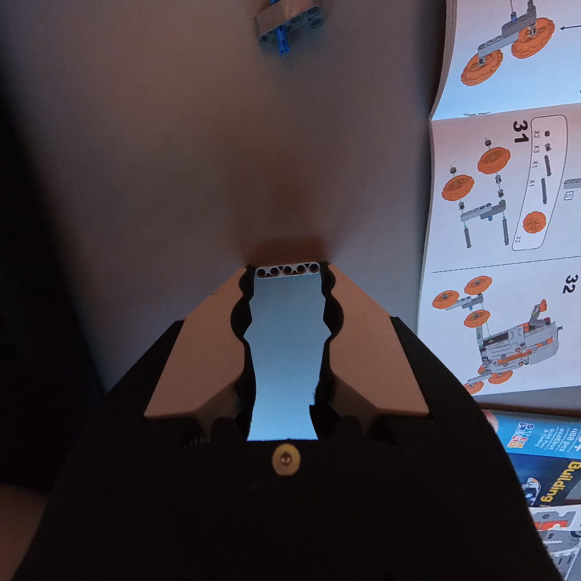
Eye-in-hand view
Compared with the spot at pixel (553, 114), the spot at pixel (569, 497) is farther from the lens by 9.0 cm.
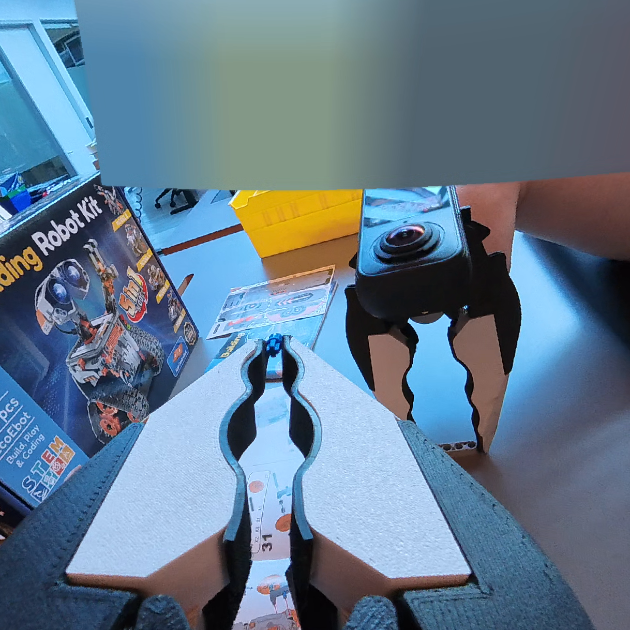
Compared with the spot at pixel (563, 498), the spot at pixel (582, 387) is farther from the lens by 6.7 cm.
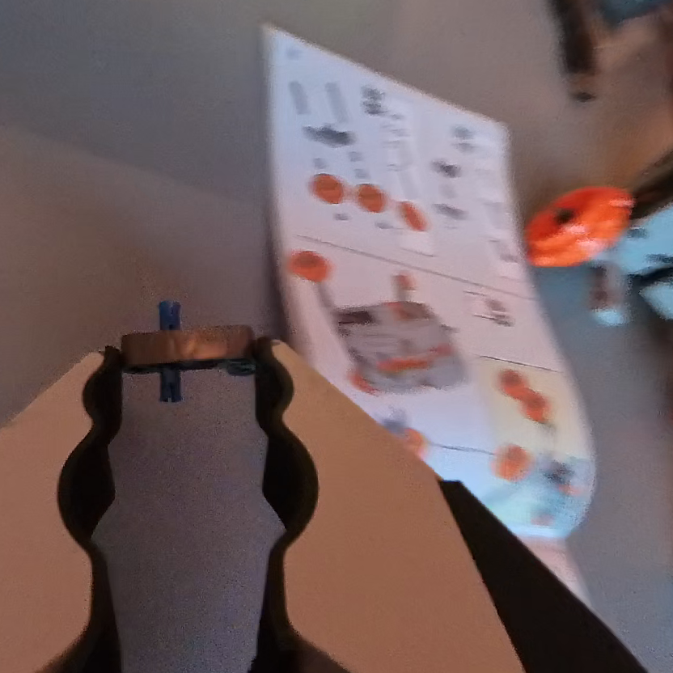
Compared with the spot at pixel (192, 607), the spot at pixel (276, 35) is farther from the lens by 9.4 cm.
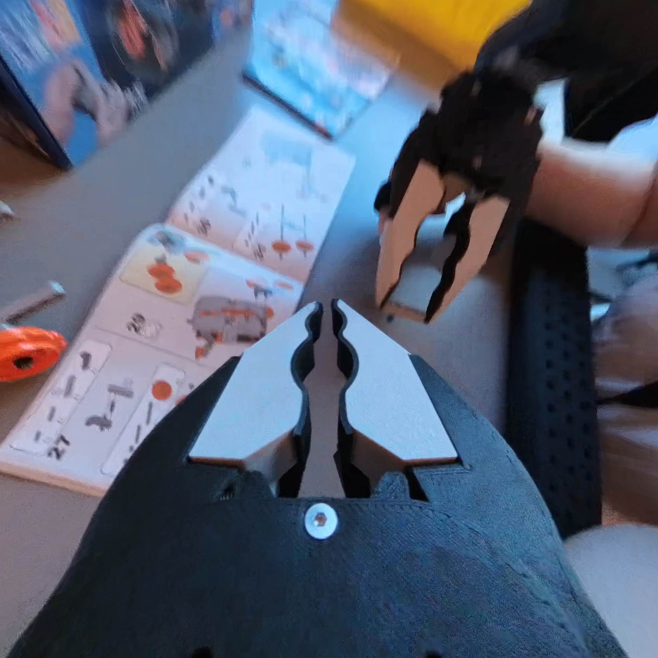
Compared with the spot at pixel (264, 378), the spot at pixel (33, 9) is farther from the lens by 7.1 cm.
